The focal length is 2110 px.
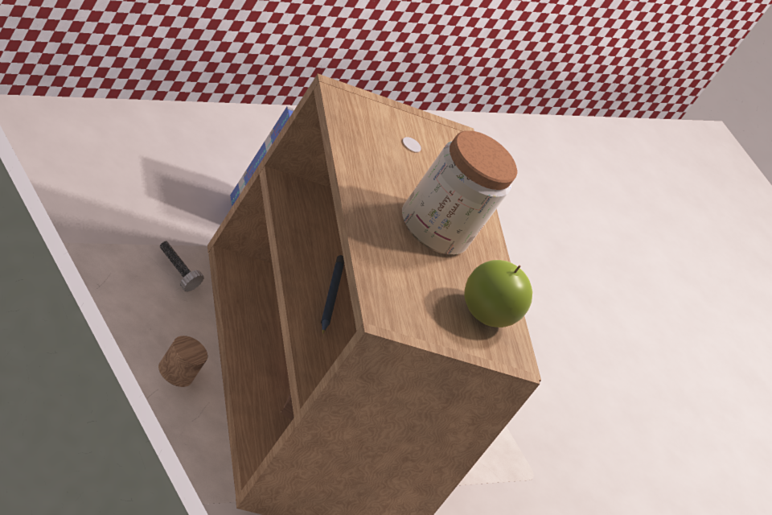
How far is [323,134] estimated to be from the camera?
2372 mm

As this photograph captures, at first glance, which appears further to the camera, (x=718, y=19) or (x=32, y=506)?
(x=718, y=19)

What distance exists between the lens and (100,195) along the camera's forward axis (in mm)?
2562

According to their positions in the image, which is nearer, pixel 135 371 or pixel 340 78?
pixel 135 371

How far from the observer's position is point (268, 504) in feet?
7.54

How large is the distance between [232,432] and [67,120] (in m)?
0.51

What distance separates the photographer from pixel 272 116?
2.87 m

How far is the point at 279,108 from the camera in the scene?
9.496 ft

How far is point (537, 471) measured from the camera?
8.573 feet

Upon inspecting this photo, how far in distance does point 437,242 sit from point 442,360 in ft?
0.53

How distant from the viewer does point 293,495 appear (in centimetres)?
229.4

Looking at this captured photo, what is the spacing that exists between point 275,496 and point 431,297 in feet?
0.92

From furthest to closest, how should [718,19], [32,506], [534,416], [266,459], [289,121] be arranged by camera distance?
[718,19] > [534,416] > [289,121] > [266,459] > [32,506]

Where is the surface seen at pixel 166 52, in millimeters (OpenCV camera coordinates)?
(-293, -273, 2816)

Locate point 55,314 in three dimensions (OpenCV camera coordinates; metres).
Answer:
(-0.318, 0.054, 2.032)

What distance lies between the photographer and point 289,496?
2.29 meters

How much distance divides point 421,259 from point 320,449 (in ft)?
0.76

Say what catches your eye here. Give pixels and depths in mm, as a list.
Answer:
- pen [332,293]: 2377 mm
- jar [459,192]: 2248 mm
